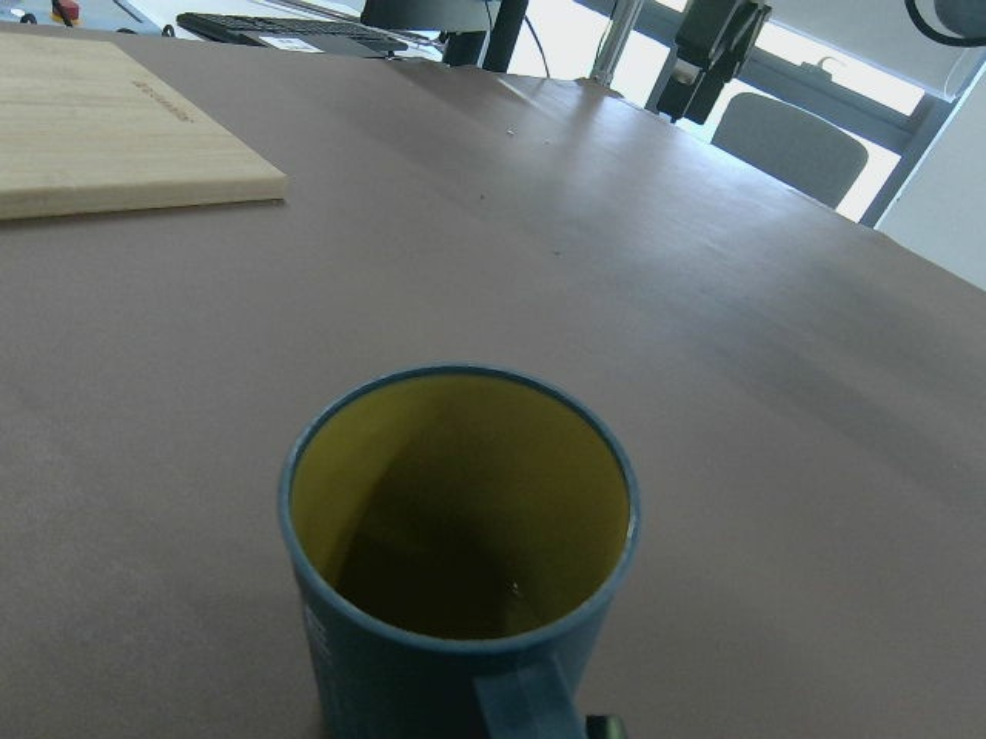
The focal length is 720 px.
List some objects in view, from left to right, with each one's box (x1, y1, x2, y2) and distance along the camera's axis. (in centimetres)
1. wooden board: [0, 34, 287, 220], 44.3 cm
2. black keyboard: [176, 12, 407, 52], 108.1 cm
3. gray chair: [712, 92, 867, 208], 218.8 cm

